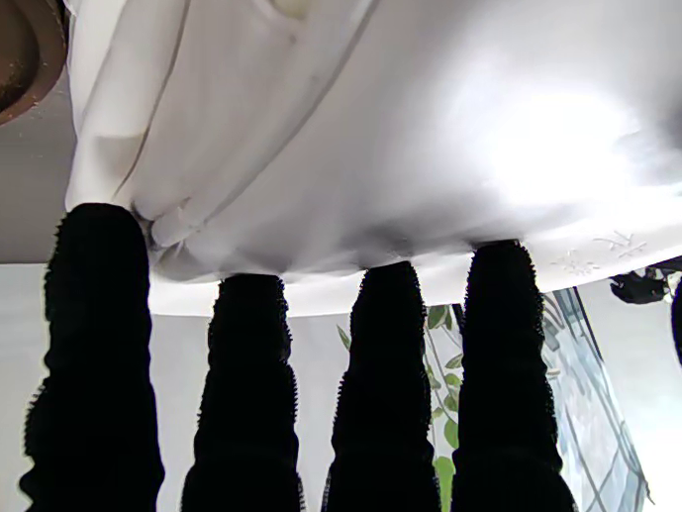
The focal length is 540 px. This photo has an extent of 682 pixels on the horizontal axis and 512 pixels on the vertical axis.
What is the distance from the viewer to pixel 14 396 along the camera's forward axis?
391 millimetres

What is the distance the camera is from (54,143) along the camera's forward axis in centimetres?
23.0

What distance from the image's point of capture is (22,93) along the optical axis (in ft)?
0.534

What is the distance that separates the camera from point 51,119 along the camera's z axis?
212mm

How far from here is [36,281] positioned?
1.440ft

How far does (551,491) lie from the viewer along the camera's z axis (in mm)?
95
